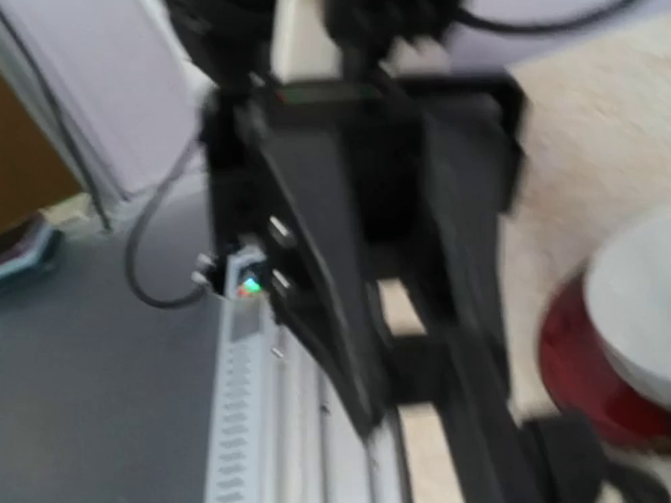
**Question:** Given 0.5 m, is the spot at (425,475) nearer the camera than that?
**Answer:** Yep

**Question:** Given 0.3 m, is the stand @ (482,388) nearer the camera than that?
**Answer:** Yep

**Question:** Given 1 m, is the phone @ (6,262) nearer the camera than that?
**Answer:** Yep

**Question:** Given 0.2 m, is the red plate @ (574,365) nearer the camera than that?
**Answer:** Nope

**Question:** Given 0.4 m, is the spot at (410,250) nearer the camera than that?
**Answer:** Yep

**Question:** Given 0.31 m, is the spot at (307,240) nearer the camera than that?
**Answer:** Yep

